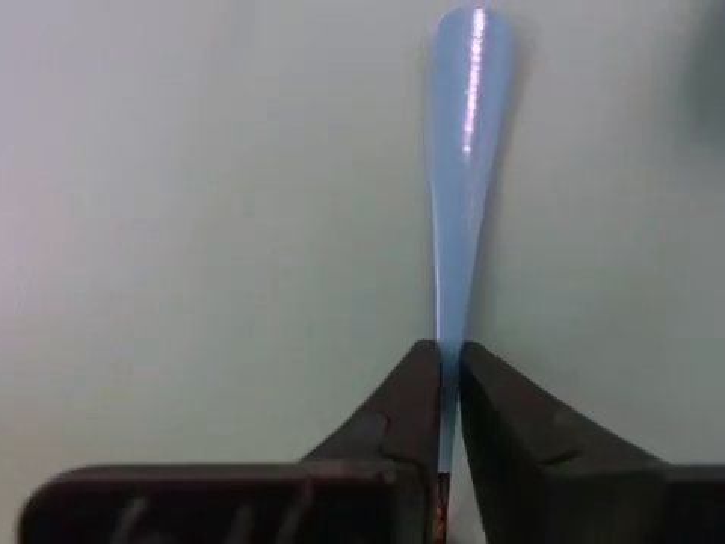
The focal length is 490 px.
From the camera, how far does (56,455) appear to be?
0.12 m

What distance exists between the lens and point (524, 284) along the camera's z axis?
107 millimetres

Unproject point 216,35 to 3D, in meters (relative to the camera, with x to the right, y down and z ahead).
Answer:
(-0.031, -0.050, 0.106)

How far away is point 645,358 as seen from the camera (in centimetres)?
10.7

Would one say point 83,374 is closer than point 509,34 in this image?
No

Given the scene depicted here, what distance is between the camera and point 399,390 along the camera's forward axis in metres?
0.08

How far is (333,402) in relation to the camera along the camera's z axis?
0.375 ft

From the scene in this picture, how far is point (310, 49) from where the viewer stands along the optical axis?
105 mm

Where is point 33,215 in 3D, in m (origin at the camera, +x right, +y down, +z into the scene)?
(-0.073, -0.013, 0.115)

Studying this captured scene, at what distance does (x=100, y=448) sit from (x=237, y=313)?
47 mm

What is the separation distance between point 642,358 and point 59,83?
143 mm

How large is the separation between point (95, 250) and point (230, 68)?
50mm

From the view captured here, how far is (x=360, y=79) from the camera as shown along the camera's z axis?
10.5 centimetres

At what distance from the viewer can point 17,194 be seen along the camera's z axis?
0.376ft
